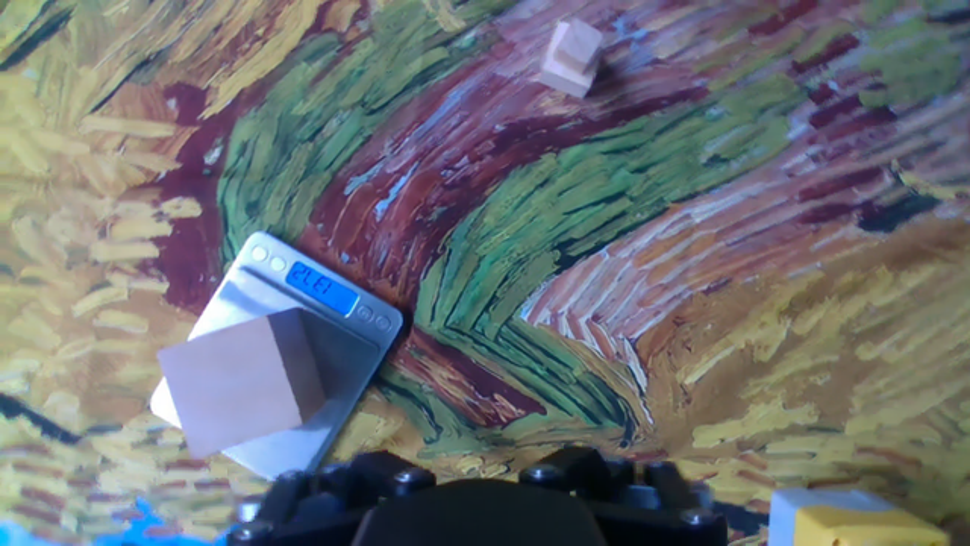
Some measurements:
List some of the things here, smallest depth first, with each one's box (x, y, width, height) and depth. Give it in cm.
1. small wooden block: [158, 308, 166, 150], 34.6 cm
2. small wooden block: [555, 18, 48, 55], 38.0 cm
3. small wooden block: [540, 23, 56, 76], 40.1 cm
4. silver digital scale: [150, 232, 253, 247], 41.4 cm

